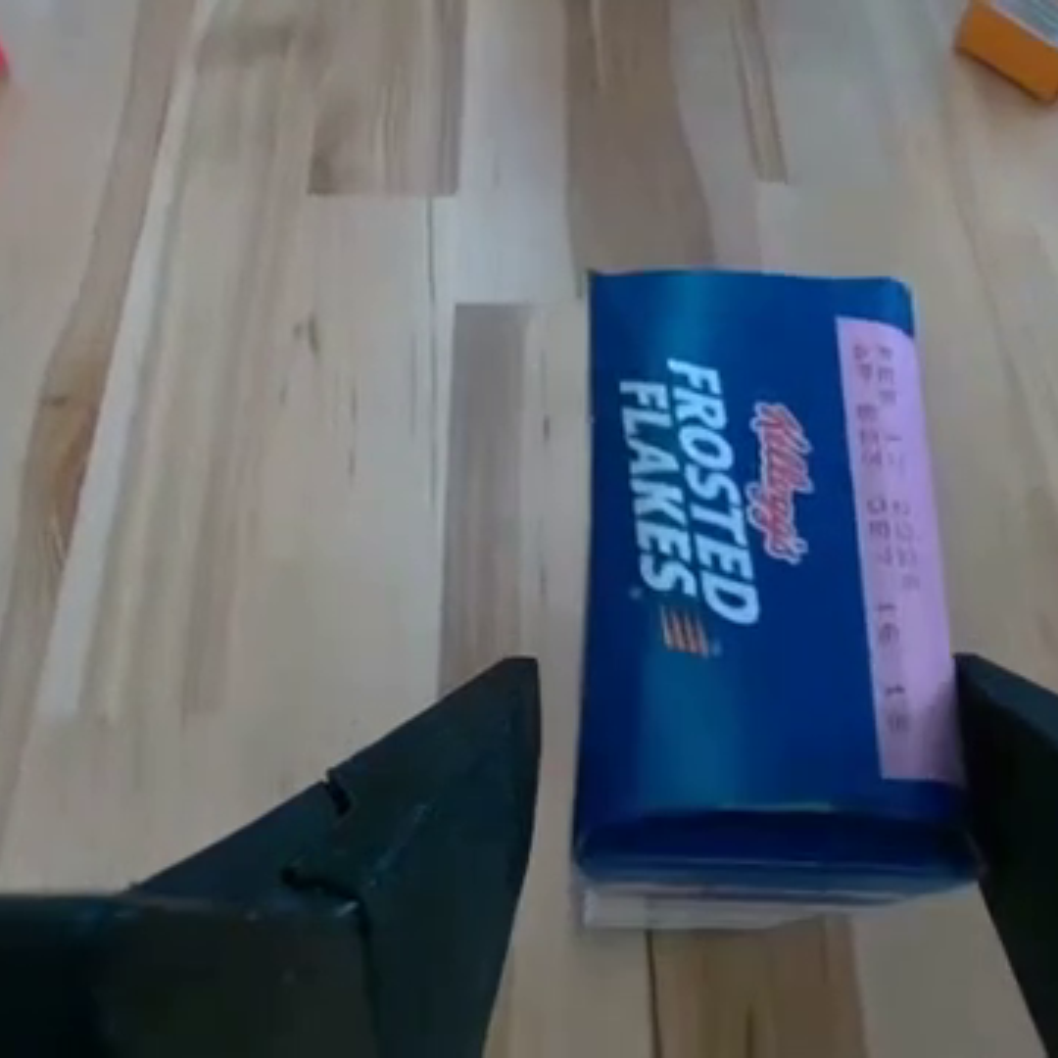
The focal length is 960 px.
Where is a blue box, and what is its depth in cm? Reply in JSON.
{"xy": [771, 809], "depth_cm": 8.8}
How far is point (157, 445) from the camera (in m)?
0.239
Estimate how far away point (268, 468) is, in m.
0.239
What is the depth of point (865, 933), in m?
0.203
